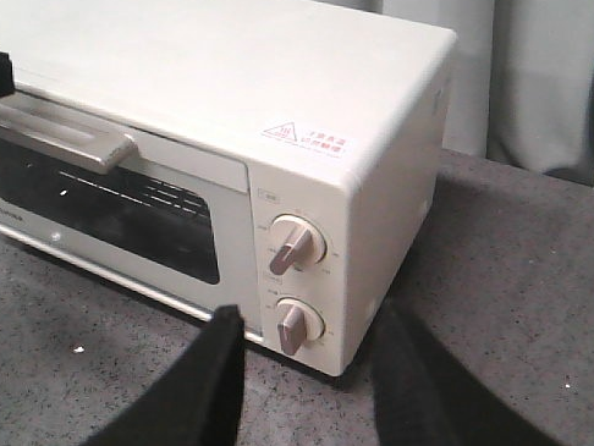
(1) Seen from the camera, which is farther off, the point at 232,168 or the point at 303,370?
Options: the point at 303,370 | the point at 232,168
Solution: the point at 303,370
(2) Seen from the camera, which is farther off, the point at 336,301 or the point at 534,329?
Options: the point at 336,301 | the point at 534,329
Solution: the point at 534,329
(3) Seen from the camera, which is farther off, the point at 560,258 or the point at 120,39?
Options: the point at 560,258 | the point at 120,39
Solution: the point at 560,258
(4) camera to the point at 76,22 distance pls
Options: 446 mm | 714 mm | 278 mm
Solution: 446 mm
